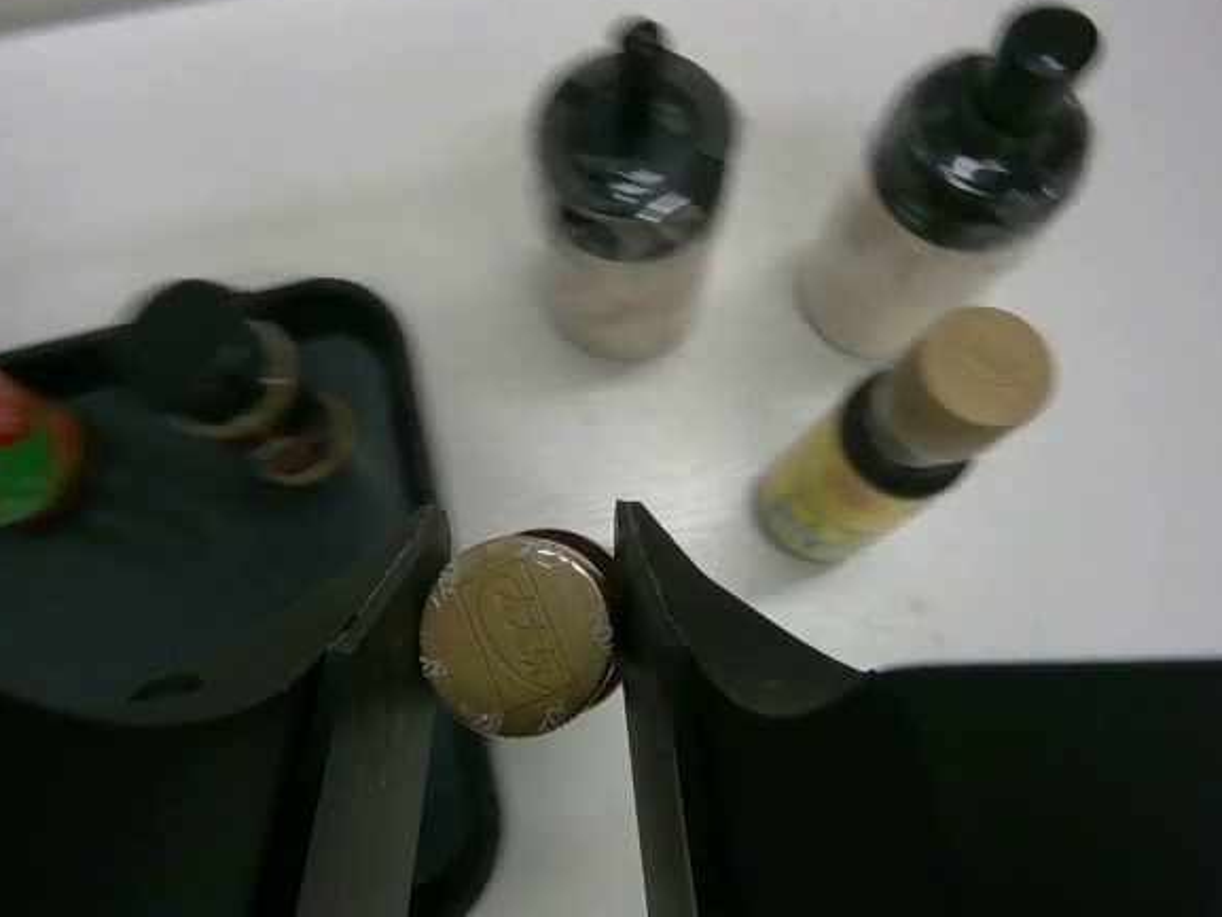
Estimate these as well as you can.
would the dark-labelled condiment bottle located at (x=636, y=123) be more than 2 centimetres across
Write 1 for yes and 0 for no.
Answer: 1
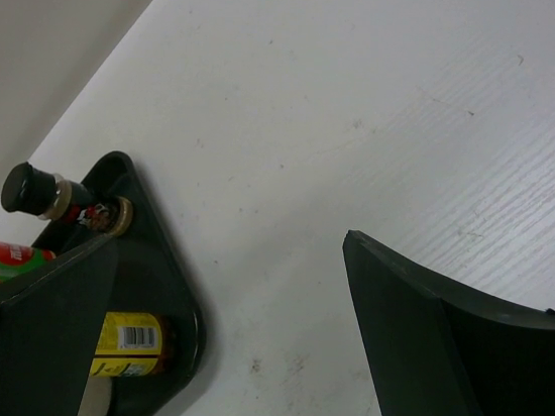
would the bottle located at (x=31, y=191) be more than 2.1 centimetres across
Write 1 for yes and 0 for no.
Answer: 1
